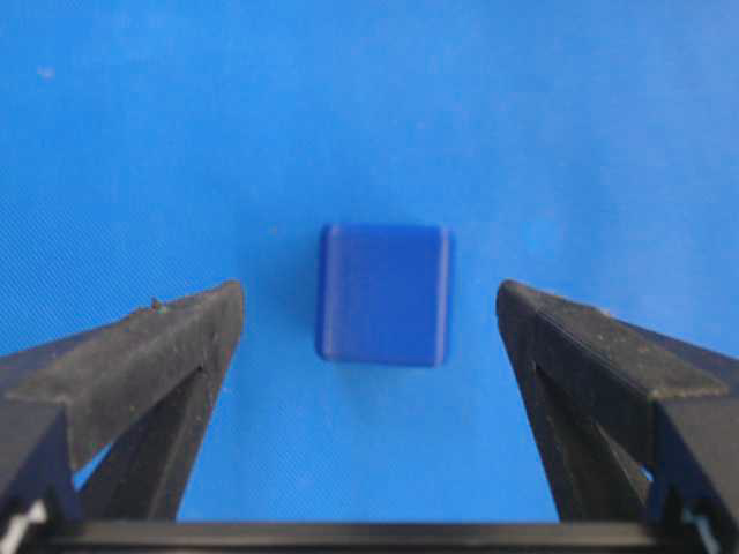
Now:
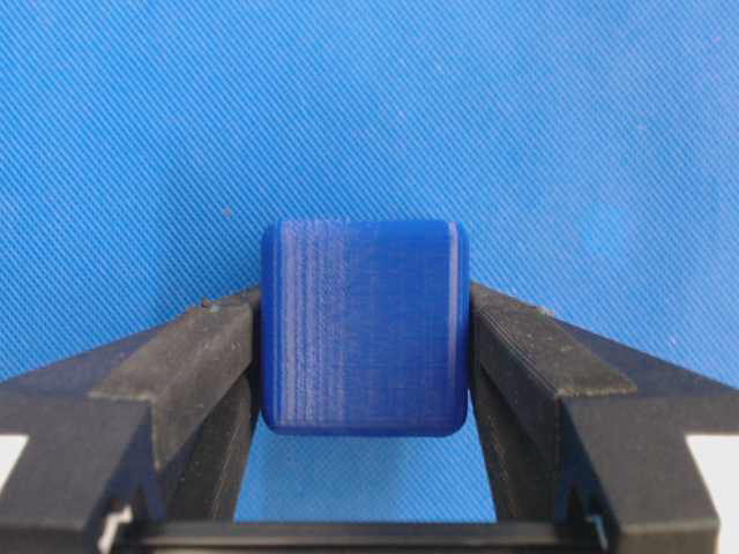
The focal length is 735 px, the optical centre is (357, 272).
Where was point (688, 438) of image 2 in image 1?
moved
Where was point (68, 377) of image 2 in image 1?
on the gripper
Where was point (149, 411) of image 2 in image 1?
on the gripper
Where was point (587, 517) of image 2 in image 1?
on the gripper
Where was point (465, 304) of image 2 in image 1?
moved
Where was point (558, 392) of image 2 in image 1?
on the gripper
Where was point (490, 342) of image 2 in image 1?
on the gripper
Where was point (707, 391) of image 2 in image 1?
on the gripper
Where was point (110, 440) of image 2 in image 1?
on the gripper
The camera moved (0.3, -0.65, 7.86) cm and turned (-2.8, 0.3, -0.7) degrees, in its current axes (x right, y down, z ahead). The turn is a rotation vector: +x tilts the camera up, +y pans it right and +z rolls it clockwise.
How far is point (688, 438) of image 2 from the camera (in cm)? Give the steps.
In image 1: it moved, so can't triangulate
Depth by eye: about 8.7 cm
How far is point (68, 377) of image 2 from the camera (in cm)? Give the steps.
In image 1: it moves with the camera, so can't triangulate
Depth by eye: about 10.1 cm
